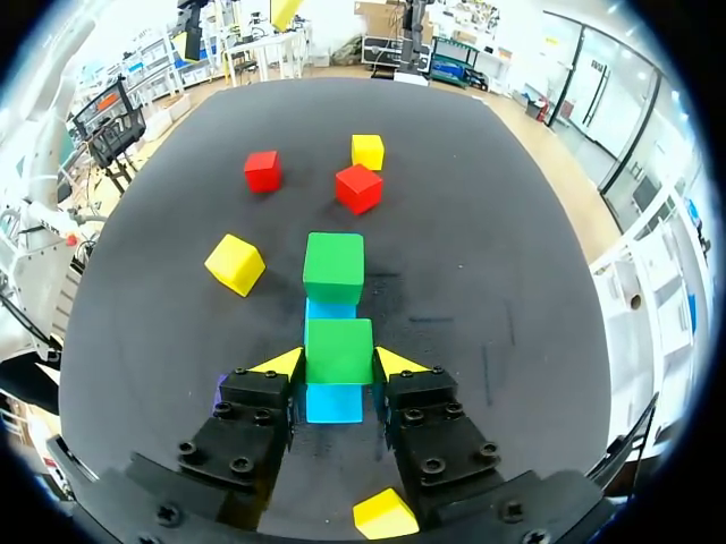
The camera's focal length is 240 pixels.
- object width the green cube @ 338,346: 2.8 cm
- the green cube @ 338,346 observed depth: 9.8 cm
